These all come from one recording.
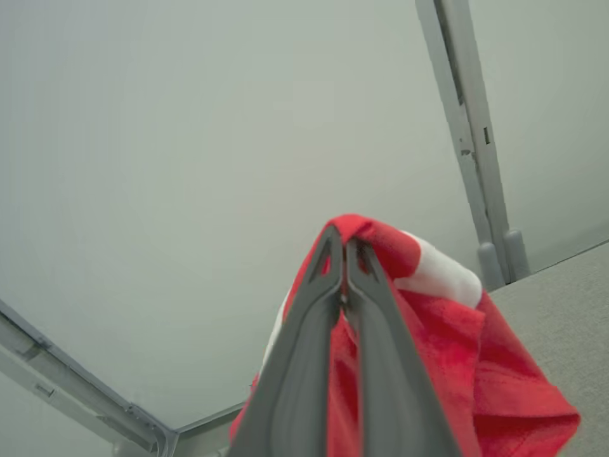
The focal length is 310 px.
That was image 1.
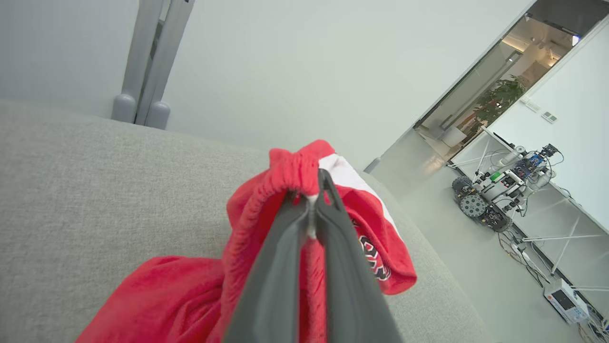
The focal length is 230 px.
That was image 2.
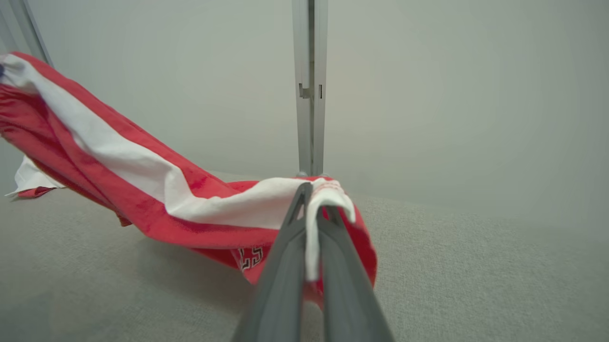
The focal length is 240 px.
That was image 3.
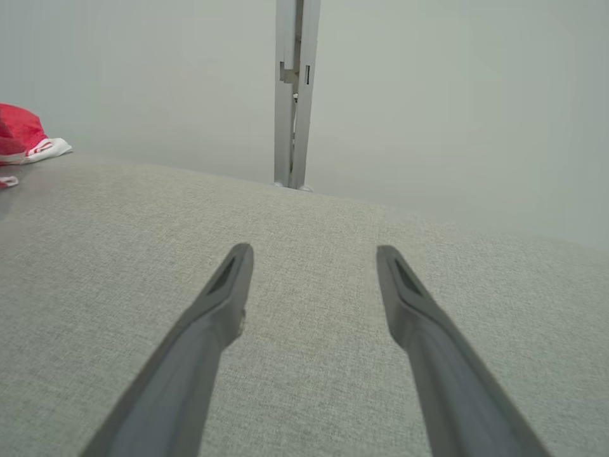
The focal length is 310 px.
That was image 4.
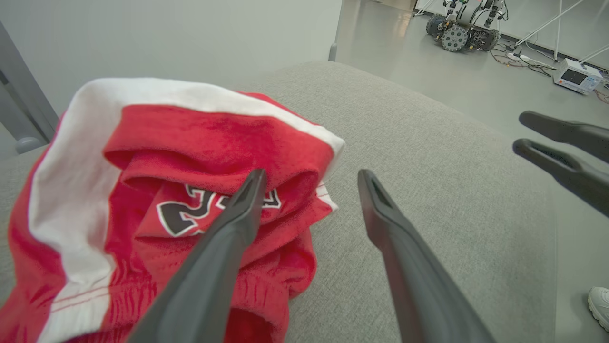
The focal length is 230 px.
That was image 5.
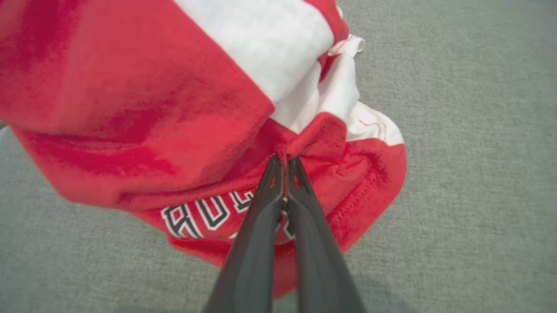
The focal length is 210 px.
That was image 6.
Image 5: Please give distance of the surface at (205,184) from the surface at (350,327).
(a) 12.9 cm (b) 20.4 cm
(a) 12.9 cm

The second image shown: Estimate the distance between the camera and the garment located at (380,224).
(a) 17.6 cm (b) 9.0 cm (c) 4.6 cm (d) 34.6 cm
(a) 17.6 cm

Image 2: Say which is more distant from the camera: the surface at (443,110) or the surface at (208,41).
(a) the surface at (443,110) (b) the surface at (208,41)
(a) the surface at (443,110)

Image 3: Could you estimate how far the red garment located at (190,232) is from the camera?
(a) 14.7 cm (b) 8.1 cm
(a) 14.7 cm

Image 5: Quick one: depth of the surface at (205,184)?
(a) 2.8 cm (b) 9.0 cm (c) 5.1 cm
(b) 9.0 cm

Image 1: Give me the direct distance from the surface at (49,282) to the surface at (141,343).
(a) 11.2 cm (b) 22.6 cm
(b) 22.6 cm

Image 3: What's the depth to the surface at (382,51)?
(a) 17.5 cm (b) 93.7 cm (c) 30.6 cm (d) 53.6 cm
(d) 53.6 cm

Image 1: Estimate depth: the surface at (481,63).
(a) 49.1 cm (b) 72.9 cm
(a) 49.1 cm

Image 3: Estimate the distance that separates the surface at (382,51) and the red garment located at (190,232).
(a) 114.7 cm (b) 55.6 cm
(b) 55.6 cm

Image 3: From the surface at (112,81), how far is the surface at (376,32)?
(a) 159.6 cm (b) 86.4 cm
(b) 86.4 cm

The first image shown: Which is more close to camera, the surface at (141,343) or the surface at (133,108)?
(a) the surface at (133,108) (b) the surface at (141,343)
(a) the surface at (133,108)

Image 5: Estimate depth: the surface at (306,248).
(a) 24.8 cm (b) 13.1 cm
(b) 13.1 cm

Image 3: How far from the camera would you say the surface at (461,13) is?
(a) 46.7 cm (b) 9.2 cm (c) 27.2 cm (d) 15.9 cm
(a) 46.7 cm

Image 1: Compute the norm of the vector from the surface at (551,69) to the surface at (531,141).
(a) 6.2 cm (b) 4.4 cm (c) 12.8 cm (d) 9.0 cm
(c) 12.8 cm

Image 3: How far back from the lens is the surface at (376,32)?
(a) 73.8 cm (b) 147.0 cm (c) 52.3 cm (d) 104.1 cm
(c) 52.3 cm

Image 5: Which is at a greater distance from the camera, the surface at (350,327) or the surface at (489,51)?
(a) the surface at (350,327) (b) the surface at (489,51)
(b) the surface at (489,51)

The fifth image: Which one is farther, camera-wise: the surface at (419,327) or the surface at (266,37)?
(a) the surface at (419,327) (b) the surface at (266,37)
(b) the surface at (266,37)

